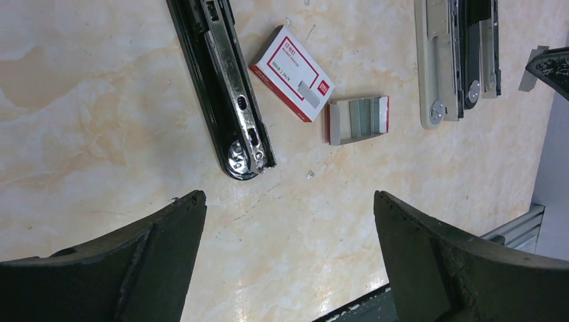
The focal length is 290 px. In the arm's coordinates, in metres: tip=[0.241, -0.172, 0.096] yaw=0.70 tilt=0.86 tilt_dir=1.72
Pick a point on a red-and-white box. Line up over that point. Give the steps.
Red-and-white box: pixel (283, 65)
Going straight down, the gripper lands at: (233, 172)
Gap right in the image ~ 0.037 m
Gap up in the image ~ 0.078 m
Image right, in the arm's axes = (cos(yaw), sin(yaw)) = (cos(0.70), sin(0.70)) = (0.765, 0.644)
Image up, in the arm's axes = (-sin(yaw), cos(yaw)) = (-0.644, 0.765)
Move = gap right * image right + gap up * image up = 0.037 * (0.765, 0.644) + 0.078 * (-0.644, 0.765) = (-0.022, 0.083) m
New position = tip + move = (0.241, -0.172) + (-0.022, 0.083) = (0.219, -0.089) m
Distance to move = sqrt((-0.022)**2 + 0.083**2) = 0.086 m
Lined up already (within 0.02 m)? 0.086 >= 0.02, so no
